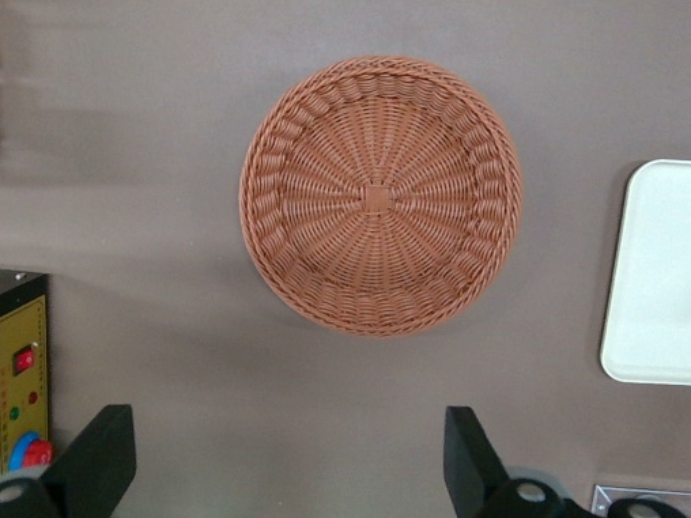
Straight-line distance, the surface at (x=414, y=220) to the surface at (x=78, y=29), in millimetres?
424 millimeters.
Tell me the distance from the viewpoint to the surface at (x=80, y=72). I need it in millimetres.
568 millimeters.
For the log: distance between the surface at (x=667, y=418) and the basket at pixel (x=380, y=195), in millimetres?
455 millimeters.
